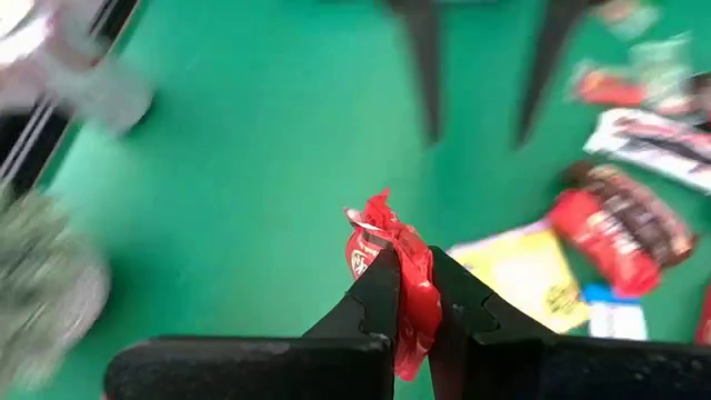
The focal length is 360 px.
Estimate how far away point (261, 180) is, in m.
0.321
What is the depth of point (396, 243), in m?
0.101
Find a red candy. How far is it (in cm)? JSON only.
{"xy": [581, 221], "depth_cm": 24.5}
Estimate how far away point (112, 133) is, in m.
0.361
